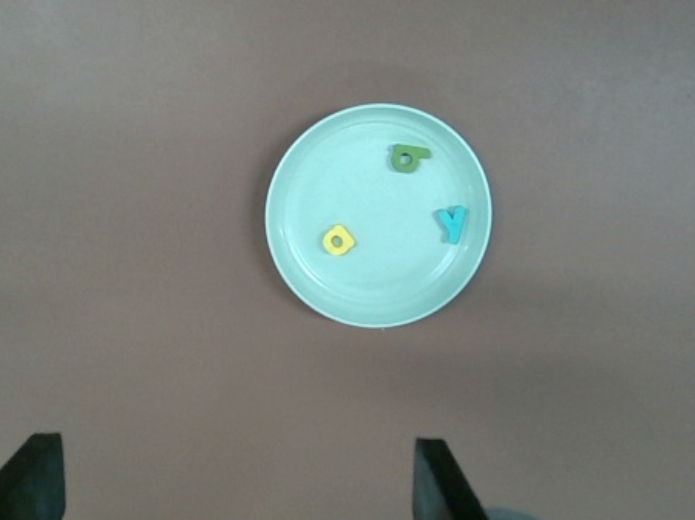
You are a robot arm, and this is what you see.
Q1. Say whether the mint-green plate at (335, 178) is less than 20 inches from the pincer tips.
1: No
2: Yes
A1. 2

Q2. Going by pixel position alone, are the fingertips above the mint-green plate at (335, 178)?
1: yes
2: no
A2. 2

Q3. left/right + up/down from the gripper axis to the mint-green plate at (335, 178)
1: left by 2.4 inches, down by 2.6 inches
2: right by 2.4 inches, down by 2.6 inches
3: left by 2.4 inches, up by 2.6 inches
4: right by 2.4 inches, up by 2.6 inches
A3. 4

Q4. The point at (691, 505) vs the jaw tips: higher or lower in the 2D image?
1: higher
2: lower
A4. 2

